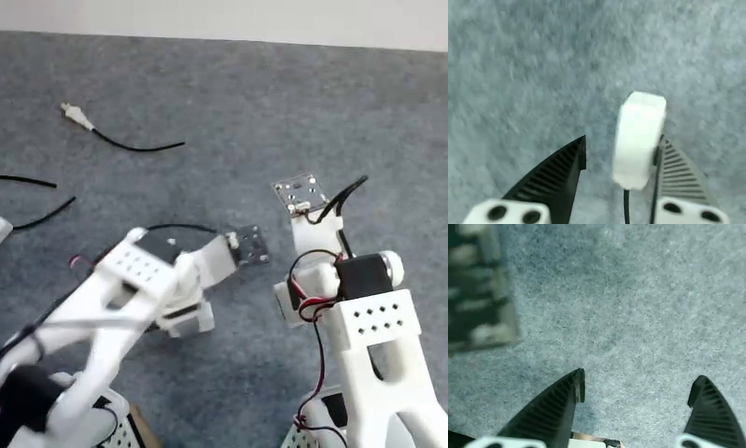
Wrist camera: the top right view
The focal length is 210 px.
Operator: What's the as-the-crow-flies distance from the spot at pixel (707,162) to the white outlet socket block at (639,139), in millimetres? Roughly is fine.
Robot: 59mm
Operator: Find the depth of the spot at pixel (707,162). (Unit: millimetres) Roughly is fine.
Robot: 139mm
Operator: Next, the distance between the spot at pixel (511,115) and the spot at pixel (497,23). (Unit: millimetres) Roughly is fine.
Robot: 60mm
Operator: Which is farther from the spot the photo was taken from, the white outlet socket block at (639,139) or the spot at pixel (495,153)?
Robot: the spot at pixel (495,153)
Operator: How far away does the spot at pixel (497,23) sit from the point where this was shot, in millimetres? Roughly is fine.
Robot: 130mm
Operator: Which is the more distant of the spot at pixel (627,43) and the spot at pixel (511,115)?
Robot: the spot at pixel (511,115)
